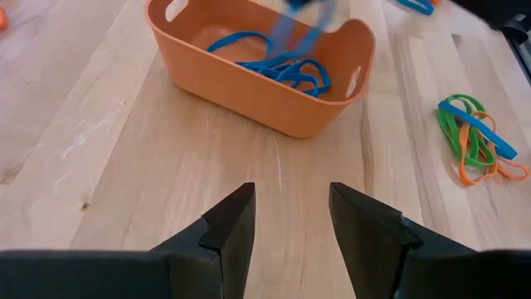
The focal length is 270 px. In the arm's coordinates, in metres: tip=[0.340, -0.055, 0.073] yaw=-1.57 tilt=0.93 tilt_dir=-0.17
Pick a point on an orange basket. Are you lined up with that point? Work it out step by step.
Orange basket: pixel (258, 79)
Going straight down, the gripper lands at: (257, 244)
Gap right in the image ≈ -0.013 m
Gap up in the image ≈ 0.083 m
Image right, in the arm's axes = (cos(yaw), sin(yaw)) = (cos(-1.57), sin(-1.57)) = (0.001, -1.000)
Image up, in the arm's axes = (-sin(yaw), cos(yaw)) = (1.000, 0.001)
Move = gap right × image right + gap up × image up = -0.013 × (0.001, -1.000) + 0.083 × (1.000, 0.001) = (0.083, 0.013) m
New position = tip + move = (0.340, -0.055) + (0.083, 0.013) = (0.423, -0.042) m
Distance to move = √(0.083² + 0.013²) = 0.084 m
Lined up (within 0.02 m)? 0.084 ≥ 0.02, so no
